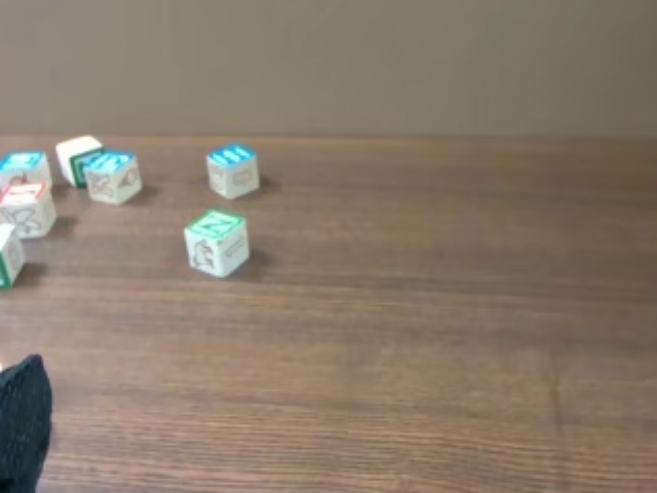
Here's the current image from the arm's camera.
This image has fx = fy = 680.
What's the pale cube at x=218, y=235's width? Answer: 1.5 inches
Can you tell how far the pale cube at x=218, y=235 is from the camera? Answer: 16.7 inches
